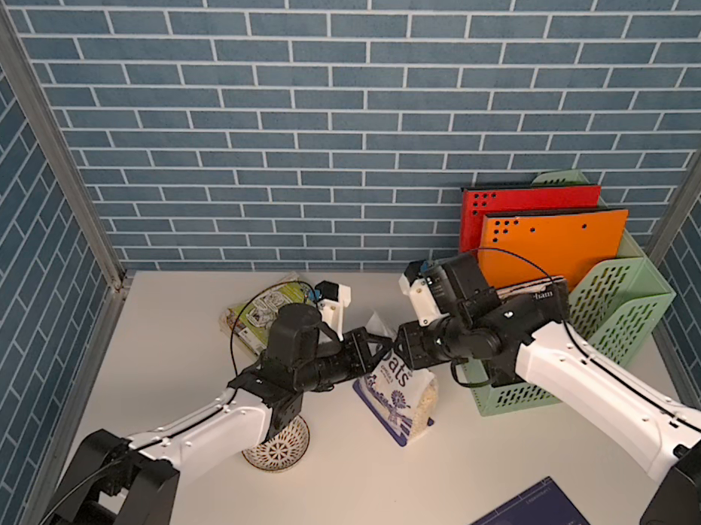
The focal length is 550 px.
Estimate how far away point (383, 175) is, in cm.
107.0
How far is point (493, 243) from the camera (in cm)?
90.9
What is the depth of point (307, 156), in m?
1.040
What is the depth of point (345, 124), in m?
0.990
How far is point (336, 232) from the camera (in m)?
1.186
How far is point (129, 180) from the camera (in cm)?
108.7
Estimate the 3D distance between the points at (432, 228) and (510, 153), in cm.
22.4
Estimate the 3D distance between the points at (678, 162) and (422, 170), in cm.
49.0
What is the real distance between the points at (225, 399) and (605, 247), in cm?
69.3
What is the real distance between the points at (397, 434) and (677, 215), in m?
0.728
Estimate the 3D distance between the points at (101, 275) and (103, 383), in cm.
29.0
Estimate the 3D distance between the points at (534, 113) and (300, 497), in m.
0.775
